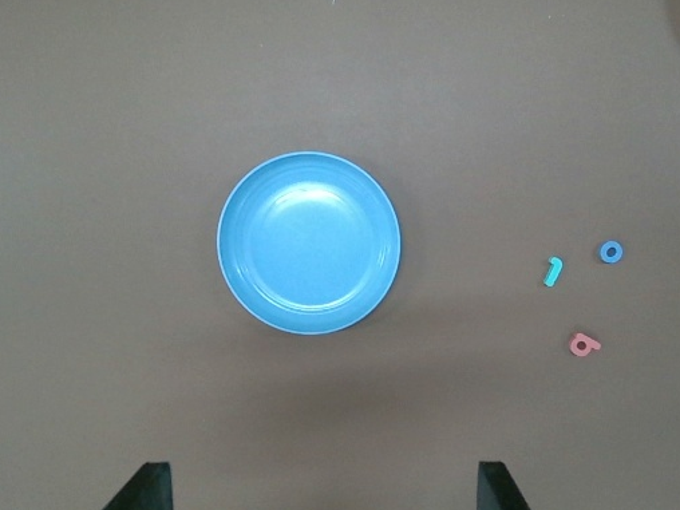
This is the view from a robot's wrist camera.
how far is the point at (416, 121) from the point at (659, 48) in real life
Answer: 0.269 meters
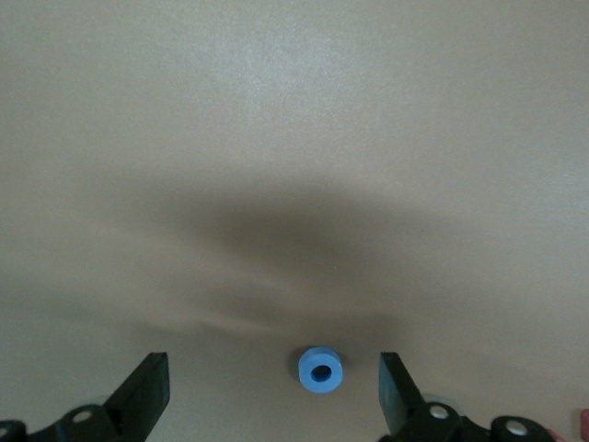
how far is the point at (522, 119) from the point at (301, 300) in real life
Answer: 0.145 meters
